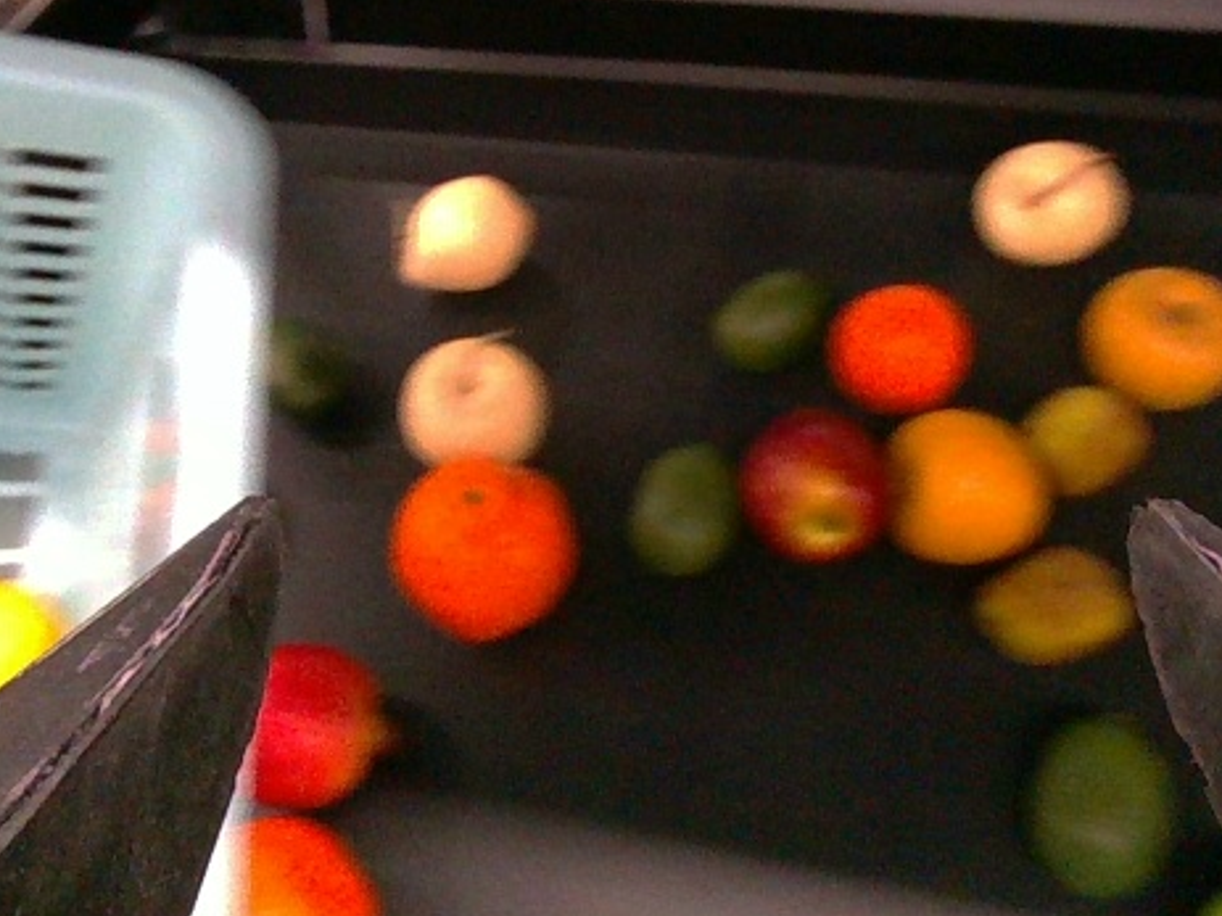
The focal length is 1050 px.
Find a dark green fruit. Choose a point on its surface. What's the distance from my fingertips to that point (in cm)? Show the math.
Where the fingertips would meet: pixel (692, 539), depth ≈ 10.0 cm
Dark green fruit: pixel (771, 323), depth ≈ 68.6 cm
Ahead = object depth - fingertip depth = 68.6 - 10.0 = 58.6 cm
Right of the fingertips ≈ 9.7 cm
Down from the fingertips ≈ -0.9 cm
Distance = √(ahead² + right² + down²) = √(58.6² + 9.7² + (-0.9)²) = 59.4 cm
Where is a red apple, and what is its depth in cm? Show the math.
Position in the image: (811, 476)
Opposite edges: (814, 410), (814, 560)
Span in the image = 560 - 410 = 150 px
Actual span ≈ 8.5 cm
Distance = focal length · actual span / span in the image = 1050 · 8.5 / 150 = 59.5 cm
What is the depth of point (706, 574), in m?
0.614
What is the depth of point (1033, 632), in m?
0.556
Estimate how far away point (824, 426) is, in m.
0.604
